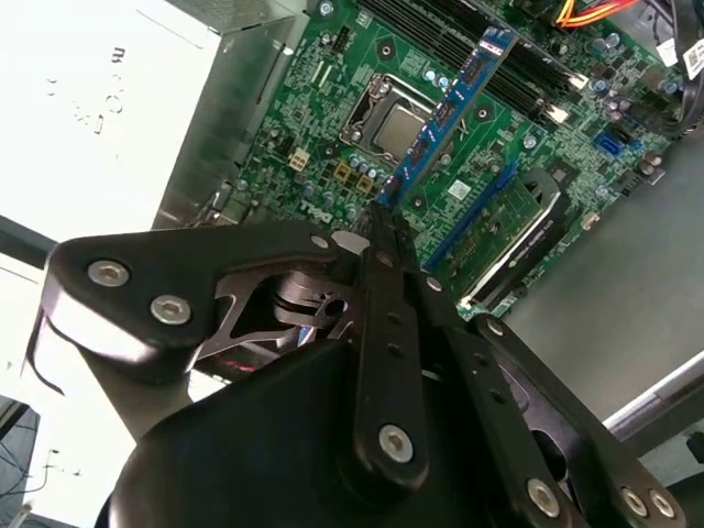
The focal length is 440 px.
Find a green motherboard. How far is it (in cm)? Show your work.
Location: (367, 77)
Edge pixels: (289, 69), (616, 200)
Apparent size = √((616 - 289)² + (200 - 69)²) = 352 px
Real size ≈ 24.5 cm
Depth = focal length · real size / apparent size = 440 · 24.5 / 352 = 30.6 cm
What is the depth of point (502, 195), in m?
0.291
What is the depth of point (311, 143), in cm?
30.4
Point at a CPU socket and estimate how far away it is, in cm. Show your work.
Location: (389, 114)
Edge pixels: (369, 152), (407, 85)
Apparent size = √((407 - 369)² + (152 - 85)²) = 77 px
Real size ≈ 4.9 cm
Depth = focal length · real size / apparent size = 440 · 4.9 / 77 = 28.0 cm
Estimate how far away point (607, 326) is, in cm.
26.7
